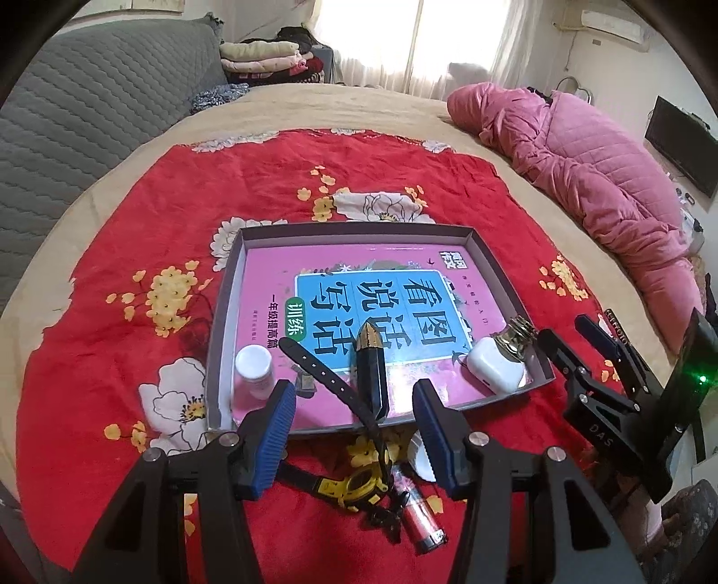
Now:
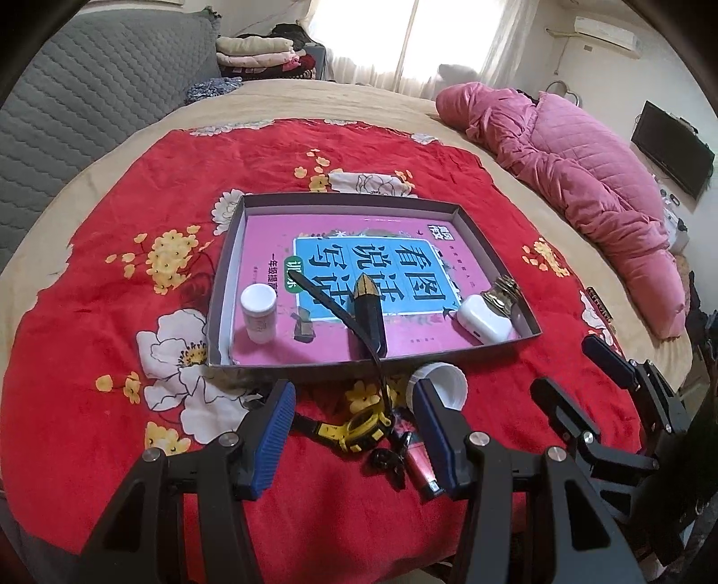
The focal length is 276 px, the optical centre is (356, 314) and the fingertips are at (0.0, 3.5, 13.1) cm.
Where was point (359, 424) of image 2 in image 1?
[357, 486]
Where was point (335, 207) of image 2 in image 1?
[340, 237]
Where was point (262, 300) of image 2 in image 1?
[257, 366]
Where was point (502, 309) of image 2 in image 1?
[514, 354]
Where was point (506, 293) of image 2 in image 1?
[520, 337]
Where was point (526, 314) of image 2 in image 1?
[540, 356]
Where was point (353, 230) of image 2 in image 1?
[359, 263]
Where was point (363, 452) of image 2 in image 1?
[360, 512]
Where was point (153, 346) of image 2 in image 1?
[155, 399]
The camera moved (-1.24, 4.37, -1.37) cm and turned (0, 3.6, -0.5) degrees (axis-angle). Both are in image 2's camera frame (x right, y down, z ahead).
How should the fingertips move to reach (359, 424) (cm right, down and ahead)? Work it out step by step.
Same point in image 1: (357, 486)
Lens distortion: too large to triangulate
Estimated depth: about 18.0 cm
Right of the camera: about 0.3 cm
Down from the camera: about 7.6 cm
Offset = (right, down, depth) - fingertips = (0.3, 7.6, 18.0) - (0.0, 3.5, 13.1) = (0.3, 4.1, 4.9) cm
Between the fingers? no
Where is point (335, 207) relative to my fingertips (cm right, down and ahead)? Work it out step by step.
Same point in image 1: (340, 237)
Lens distortion: too large to triangulate
Estimated depth: about 33.2 cm
Right of the camera: about -2.6 cm
Down from the camera: about -13.5 cm
Offset = (right, down, depth) - fingertips = (-2.6, -13.5, 33.2) - (0.0, 3.5, 13.1) = (-2.6, -17.0, 20.1) cm
Between the fingers? no
